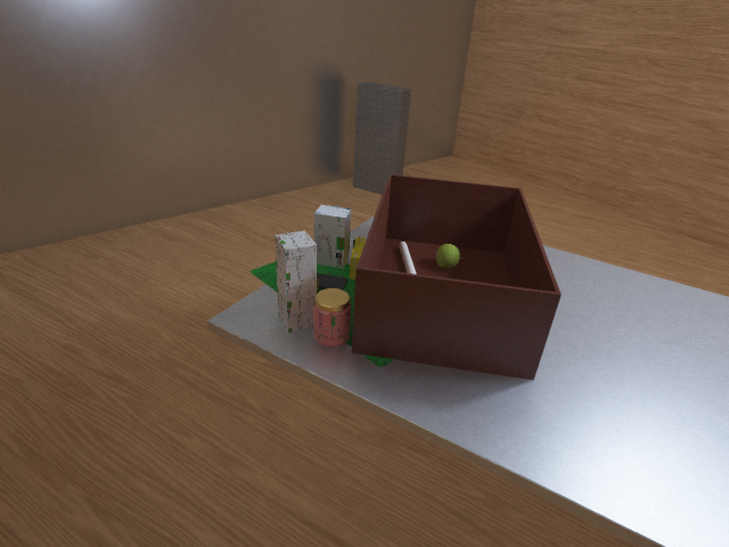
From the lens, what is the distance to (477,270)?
1.41 m

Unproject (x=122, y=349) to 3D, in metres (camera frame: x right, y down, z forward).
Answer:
(-1.155, 0.362, 2.247)

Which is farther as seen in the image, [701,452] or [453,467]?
[453,467]

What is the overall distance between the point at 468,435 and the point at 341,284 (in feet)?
1.83

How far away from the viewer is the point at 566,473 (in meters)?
0.82

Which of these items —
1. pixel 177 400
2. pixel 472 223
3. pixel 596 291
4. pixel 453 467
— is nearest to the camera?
pixel 596 291

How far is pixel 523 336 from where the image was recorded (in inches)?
37.93

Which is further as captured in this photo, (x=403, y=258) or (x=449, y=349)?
(x=403, y=258)

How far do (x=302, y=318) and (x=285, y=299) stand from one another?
6.7cm

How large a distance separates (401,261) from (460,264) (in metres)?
0.18

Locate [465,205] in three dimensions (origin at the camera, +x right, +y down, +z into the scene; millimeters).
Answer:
(313, -210, 1462)

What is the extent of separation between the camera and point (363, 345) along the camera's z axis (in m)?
1.04

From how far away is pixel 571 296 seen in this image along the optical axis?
4.318 ft

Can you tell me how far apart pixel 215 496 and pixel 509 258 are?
1.27m

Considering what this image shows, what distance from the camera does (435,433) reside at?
0.88 m

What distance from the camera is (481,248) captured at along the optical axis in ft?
5.00

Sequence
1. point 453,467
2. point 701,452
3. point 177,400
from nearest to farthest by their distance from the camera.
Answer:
1. point 701,452
2. point 453,467
3. point 177,400

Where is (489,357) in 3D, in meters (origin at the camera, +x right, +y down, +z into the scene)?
(0.266, 0.178, 1.003)

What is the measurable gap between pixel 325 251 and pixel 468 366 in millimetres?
549

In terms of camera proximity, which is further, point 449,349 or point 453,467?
point 453,467

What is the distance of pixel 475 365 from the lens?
1.02 meters

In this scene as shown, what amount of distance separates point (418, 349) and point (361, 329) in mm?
131

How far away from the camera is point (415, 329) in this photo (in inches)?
39.27
